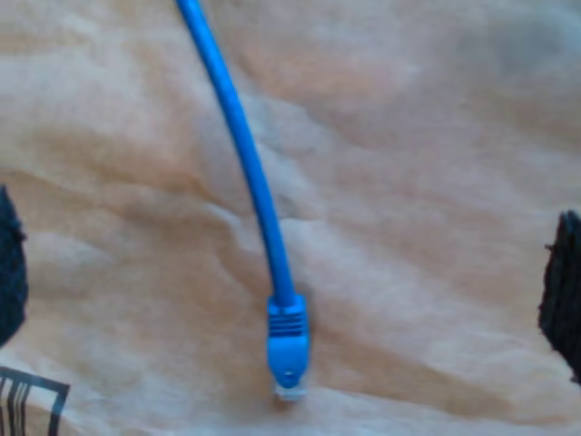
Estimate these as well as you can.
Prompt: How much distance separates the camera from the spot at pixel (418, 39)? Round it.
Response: 20 cm

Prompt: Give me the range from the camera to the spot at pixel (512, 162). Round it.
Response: 20 cm

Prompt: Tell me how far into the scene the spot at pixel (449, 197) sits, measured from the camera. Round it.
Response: 20 cm

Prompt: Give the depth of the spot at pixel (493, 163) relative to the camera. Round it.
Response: 20 cm

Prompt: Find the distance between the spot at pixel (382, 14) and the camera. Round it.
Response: 20 cm

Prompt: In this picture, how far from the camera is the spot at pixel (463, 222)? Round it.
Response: 21 cm

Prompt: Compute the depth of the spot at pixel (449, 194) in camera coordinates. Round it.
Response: 20 cm

